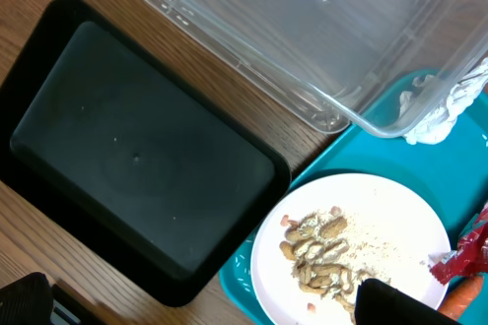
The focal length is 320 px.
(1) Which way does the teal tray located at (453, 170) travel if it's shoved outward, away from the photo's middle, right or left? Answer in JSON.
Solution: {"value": "right"}
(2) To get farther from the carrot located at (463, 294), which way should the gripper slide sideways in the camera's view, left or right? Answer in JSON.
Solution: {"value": "left"}
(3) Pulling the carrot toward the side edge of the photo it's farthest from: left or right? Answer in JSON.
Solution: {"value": "left"}
